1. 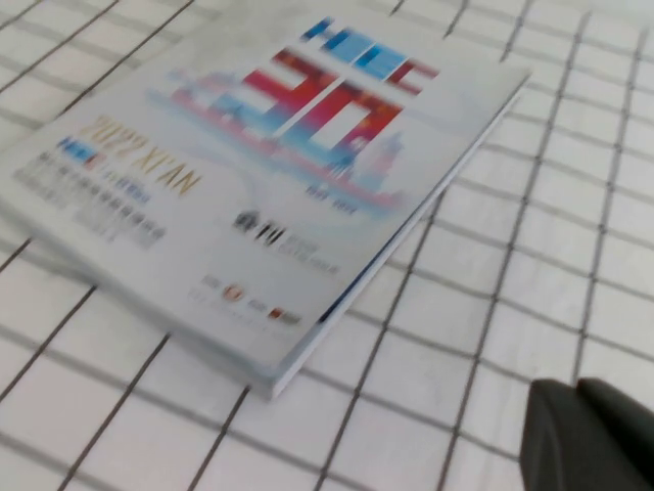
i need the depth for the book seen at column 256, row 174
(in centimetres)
35
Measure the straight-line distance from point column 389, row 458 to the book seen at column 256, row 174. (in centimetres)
17
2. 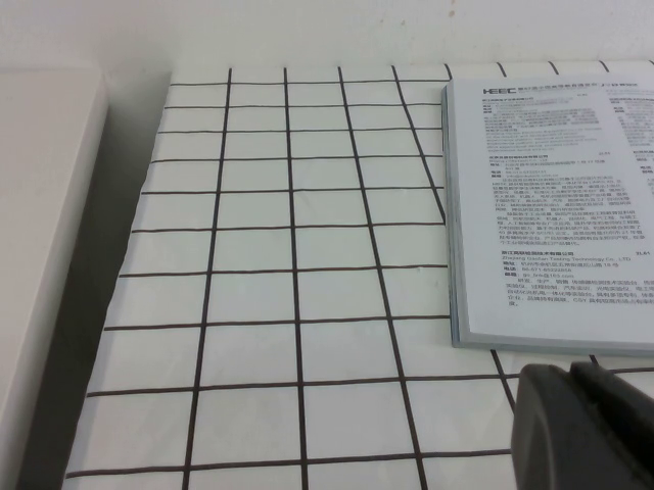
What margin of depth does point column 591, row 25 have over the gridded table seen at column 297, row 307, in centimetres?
25
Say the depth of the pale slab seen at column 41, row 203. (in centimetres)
42
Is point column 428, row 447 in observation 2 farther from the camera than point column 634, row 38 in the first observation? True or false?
False
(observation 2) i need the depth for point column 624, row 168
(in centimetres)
45
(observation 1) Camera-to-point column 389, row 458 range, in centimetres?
27
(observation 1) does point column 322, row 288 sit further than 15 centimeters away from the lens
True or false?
True
